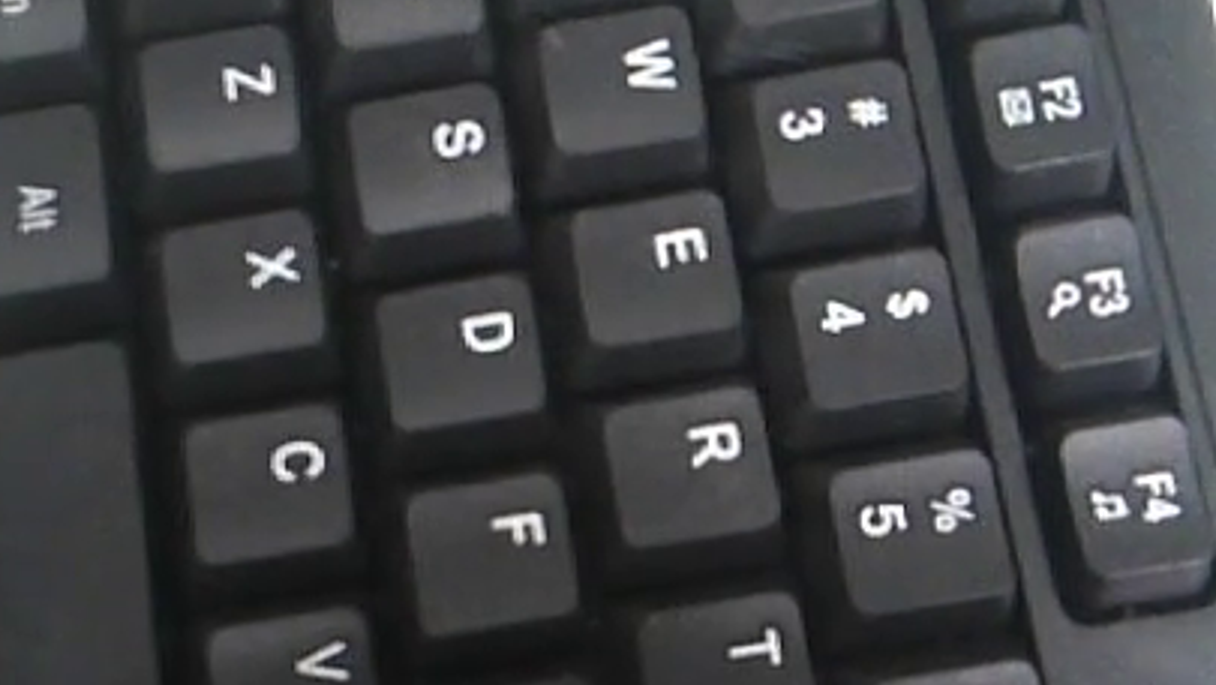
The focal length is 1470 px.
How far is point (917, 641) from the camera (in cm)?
13.0
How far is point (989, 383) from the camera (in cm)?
13.5
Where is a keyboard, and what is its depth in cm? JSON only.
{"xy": [403, 347], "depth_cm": 13.5}
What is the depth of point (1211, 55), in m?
0.140
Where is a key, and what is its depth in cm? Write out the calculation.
Position in the image: (22, 178)
Endpoints: (11, 117), (37, 338)
Size in the image = √((37 − 11)² + (338 − 117)²) = 223 px
Physical size ≈ 2.2 cm
Depth = focal length × physical size / size in the image = 1470 × 2.2 / 223 = 14.5 cm
